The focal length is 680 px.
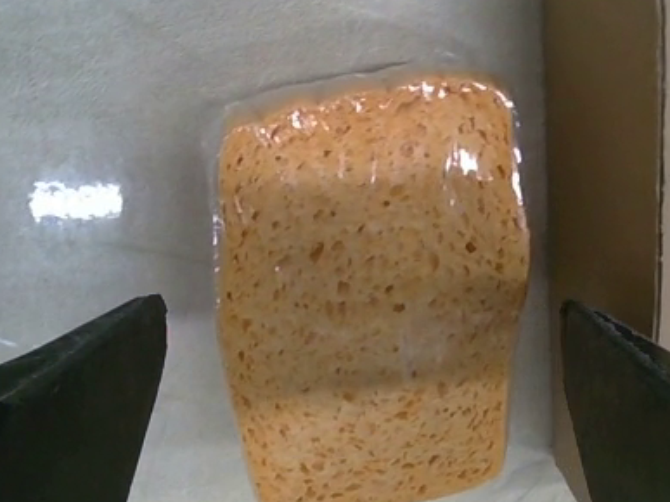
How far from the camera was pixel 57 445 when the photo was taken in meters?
0.11

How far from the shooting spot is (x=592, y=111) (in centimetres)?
14.6

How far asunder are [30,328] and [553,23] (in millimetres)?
155

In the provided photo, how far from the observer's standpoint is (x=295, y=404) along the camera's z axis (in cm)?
16.3

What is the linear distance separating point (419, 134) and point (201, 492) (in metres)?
0.13

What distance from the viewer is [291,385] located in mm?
161

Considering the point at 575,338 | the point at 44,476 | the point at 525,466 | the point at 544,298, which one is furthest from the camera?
the point at 525,466

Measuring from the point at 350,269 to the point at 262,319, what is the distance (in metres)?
0.02

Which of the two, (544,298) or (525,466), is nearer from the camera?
(544,298)

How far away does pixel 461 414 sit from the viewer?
168 mm

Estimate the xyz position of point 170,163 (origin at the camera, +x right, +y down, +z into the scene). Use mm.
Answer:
(-41, -22, 171)

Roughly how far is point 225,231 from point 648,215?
8.8 centimetres

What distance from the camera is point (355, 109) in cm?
14.4

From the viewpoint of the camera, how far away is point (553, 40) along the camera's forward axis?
0.16 meters

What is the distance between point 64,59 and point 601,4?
4.80 inches

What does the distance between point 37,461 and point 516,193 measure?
0.11 m

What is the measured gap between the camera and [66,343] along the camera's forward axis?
117 mm

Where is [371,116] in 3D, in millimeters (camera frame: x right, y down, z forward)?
(8, -29, 144)

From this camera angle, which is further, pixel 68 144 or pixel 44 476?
pixel 68 144

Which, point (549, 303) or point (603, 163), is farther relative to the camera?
point (549, 303)

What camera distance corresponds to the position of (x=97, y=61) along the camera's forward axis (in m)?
0.16

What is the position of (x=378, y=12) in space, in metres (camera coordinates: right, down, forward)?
(0.011, -0.058, 0.161)

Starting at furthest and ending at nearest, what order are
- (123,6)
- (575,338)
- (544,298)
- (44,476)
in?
1. (544,298)
2. (123,6)
3. (575,338)
4. (44,476)
